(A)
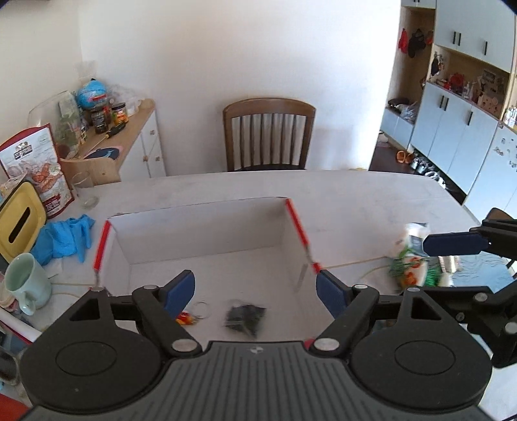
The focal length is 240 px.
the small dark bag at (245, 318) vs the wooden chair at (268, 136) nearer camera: the small dark bag
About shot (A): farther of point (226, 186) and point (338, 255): point (226, 186)
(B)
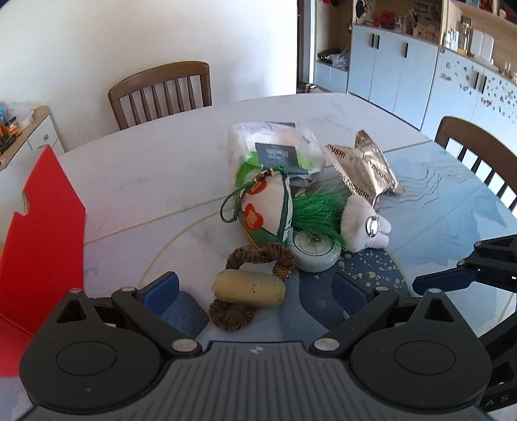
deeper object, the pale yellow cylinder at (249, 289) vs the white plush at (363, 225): the white plush
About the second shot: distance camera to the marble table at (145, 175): 0.32 m
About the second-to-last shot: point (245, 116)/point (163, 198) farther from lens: point (245, 116)
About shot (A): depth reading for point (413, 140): 2.28 m
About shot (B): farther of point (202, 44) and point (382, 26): point (382, 26)
